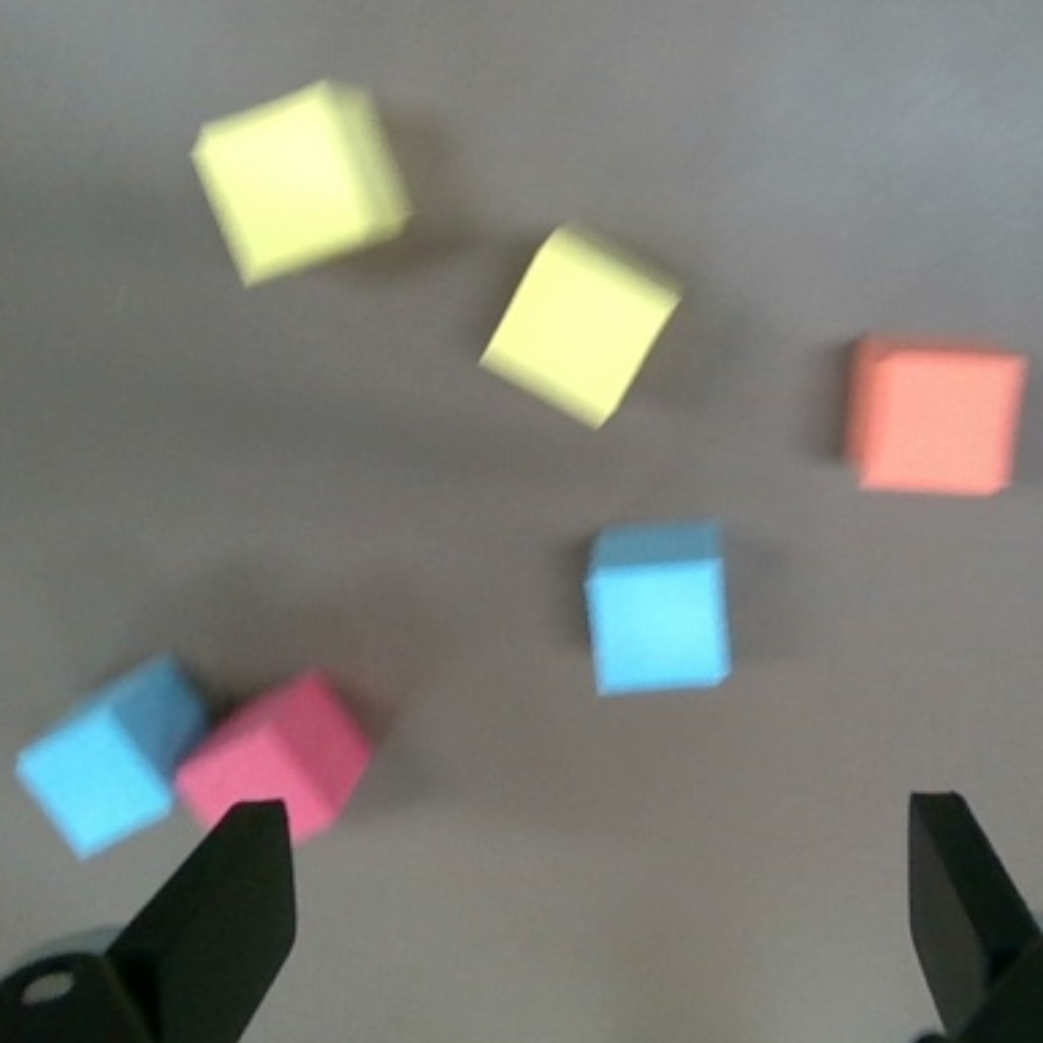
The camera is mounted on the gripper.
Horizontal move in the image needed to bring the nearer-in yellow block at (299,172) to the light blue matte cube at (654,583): right.
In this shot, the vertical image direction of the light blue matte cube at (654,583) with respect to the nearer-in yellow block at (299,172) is down.
